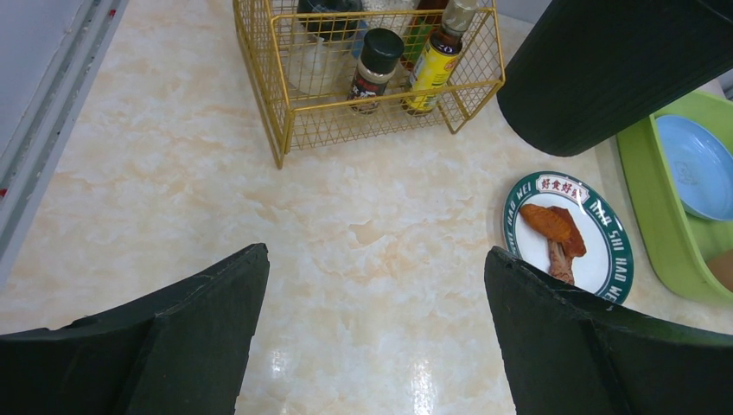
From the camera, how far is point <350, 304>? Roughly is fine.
Approximately 0.40 metres.
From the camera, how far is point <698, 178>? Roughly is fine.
Approximately 0.63 metres.
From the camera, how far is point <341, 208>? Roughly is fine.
Approximately 0.44 metres.
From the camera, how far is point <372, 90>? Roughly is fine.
Approximately 0.40 metres.
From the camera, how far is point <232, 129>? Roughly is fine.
Approximately 0.44 metres.
